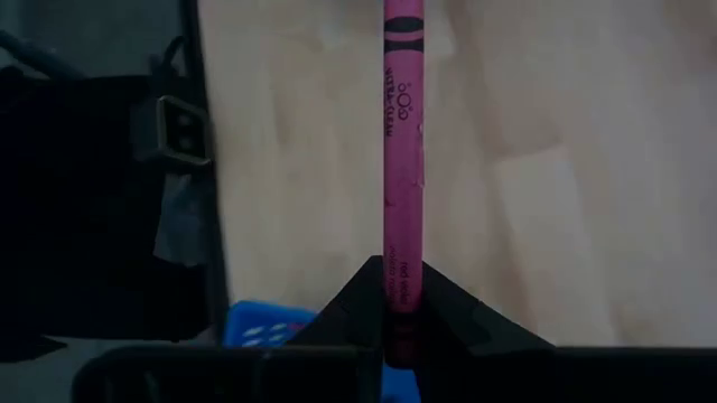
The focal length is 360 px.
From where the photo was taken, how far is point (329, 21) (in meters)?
0.274

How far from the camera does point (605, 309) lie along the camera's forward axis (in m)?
0.201

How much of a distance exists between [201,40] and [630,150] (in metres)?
0.326

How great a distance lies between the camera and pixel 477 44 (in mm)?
240

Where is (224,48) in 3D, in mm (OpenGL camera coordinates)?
(-114, 128, -298)

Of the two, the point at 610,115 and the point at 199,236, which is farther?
the point at 199,236

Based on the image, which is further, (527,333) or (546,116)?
(546,116)

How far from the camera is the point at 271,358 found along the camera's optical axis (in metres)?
0.034

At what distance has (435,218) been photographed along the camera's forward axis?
0.766 feet

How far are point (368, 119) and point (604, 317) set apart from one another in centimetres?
18.7

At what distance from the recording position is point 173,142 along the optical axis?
0.804ft

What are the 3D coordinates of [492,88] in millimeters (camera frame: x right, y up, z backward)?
(84, 74, -234)

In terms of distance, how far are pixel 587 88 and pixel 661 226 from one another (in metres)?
0.089

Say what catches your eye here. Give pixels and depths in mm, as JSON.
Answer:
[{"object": "pink crayon", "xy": [402, 133], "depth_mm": 73}]

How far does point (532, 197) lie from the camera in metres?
0.219

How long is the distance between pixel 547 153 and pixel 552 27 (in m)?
0.082

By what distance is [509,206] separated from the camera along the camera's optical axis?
0.729ft

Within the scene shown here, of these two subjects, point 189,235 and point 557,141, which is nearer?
point 557,141
